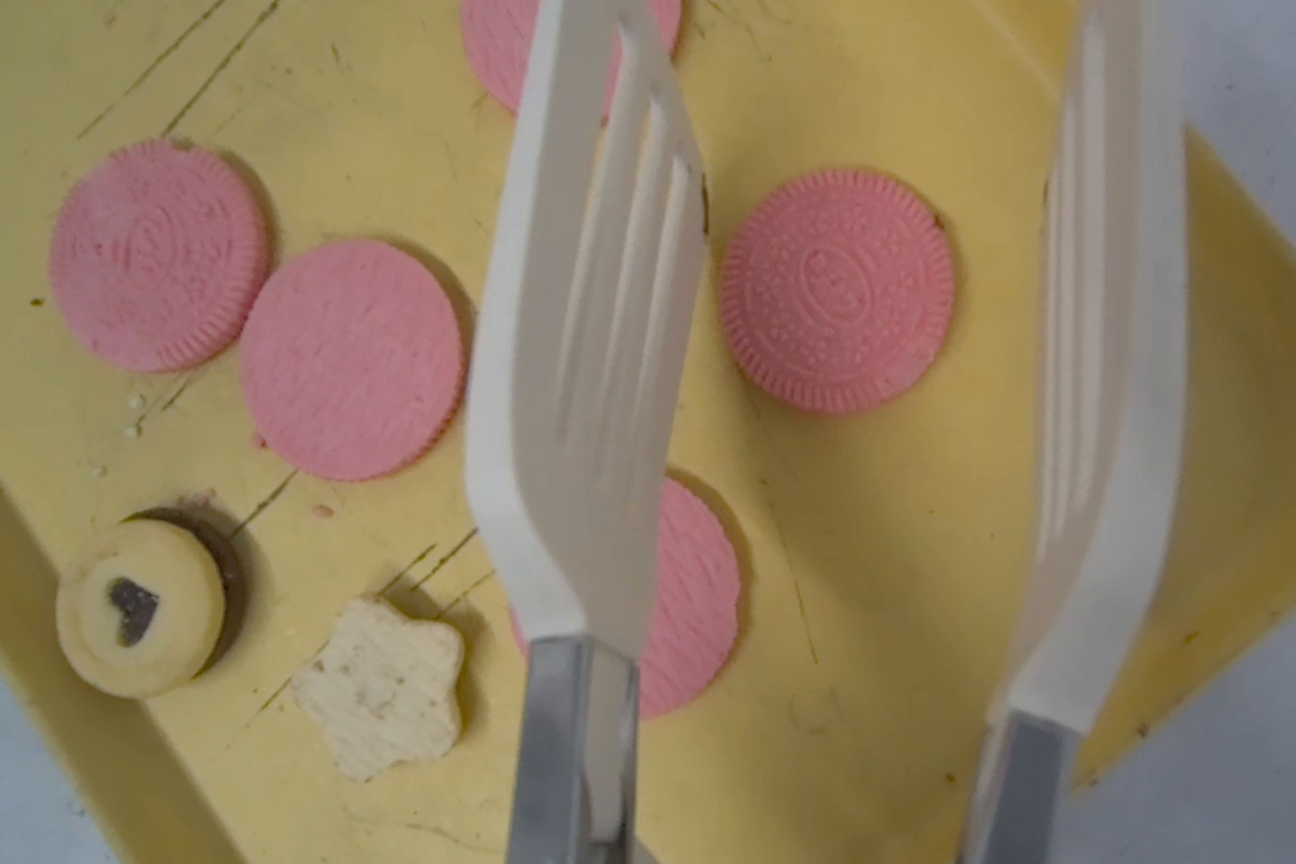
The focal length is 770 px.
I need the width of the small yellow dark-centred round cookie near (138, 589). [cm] Just about 3.1 cm.
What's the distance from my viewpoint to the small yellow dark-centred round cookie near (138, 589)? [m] Somewhere near 0.142 m.
